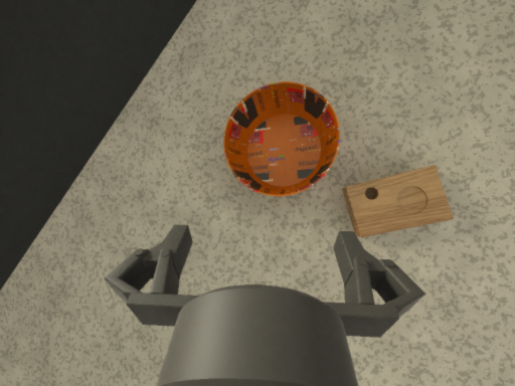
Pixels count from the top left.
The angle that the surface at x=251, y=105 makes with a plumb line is 11 deg.
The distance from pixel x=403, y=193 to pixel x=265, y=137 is 8.4 inches.
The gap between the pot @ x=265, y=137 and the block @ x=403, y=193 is 1.4 inches.
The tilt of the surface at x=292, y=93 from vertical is 11 deg.
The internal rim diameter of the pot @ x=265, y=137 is 5.9 inches.
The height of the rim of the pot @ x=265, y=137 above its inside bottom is 2.3 inches.
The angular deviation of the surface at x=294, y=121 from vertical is 89 deg.
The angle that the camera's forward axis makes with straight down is 13 deg.
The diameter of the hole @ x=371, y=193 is 0.7 inches.
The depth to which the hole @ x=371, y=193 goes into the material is 0.7 inches.
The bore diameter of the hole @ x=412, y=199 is 1.4 inches.
